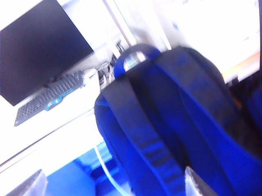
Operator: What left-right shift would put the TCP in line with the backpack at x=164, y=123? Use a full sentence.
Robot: Laterally, the backpack at x=164, y=123 lies away from the gripper tips by 7.1 cm right.
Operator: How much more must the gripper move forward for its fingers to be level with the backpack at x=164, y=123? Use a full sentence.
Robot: Counting only the direction the gripper points, the backpack at x=164, y=123 is ahead of the jaw tips by 26.0 cm.
